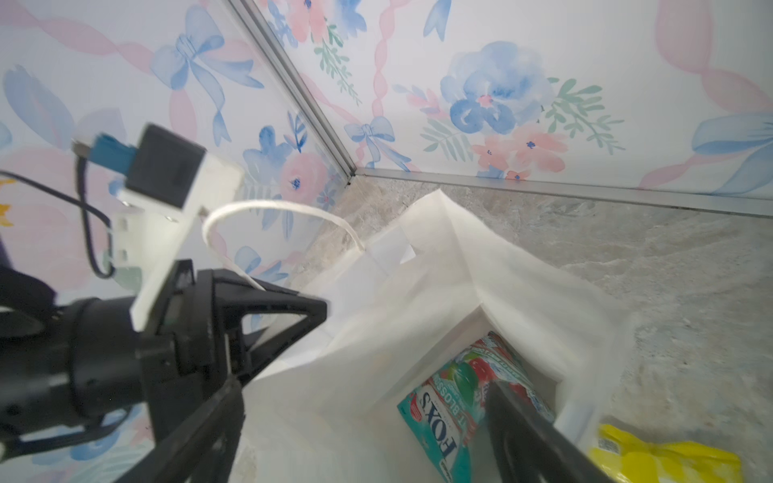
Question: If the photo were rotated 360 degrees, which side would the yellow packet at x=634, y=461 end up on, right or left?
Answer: Right.

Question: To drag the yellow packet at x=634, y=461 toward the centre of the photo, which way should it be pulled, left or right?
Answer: Left.

